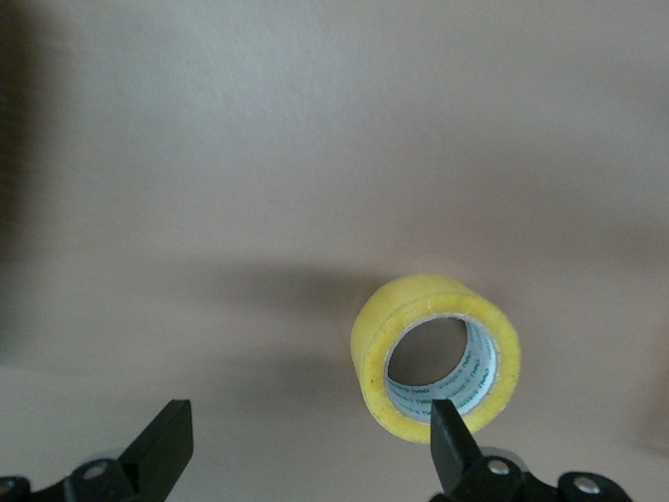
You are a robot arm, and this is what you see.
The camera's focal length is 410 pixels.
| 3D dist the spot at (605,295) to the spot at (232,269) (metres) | 0.286 |
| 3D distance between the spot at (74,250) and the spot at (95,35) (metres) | 0.133 |
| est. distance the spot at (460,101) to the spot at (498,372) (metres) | 0.182 |
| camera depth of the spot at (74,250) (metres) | 0.263 |
